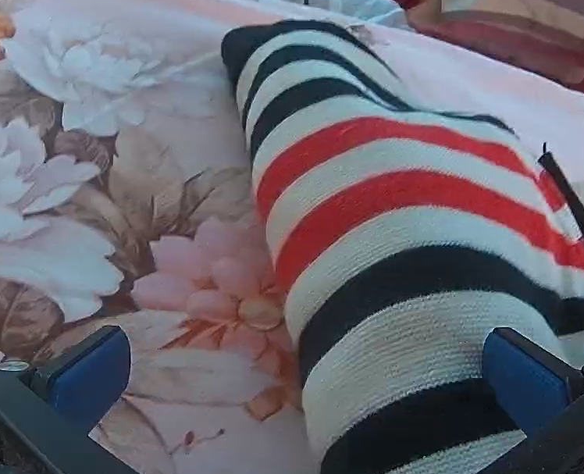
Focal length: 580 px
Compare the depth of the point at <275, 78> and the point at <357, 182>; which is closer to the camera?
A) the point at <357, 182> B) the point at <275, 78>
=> A
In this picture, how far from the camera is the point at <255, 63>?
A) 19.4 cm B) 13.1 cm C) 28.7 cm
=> C
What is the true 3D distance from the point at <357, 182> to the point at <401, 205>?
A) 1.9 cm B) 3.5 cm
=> A
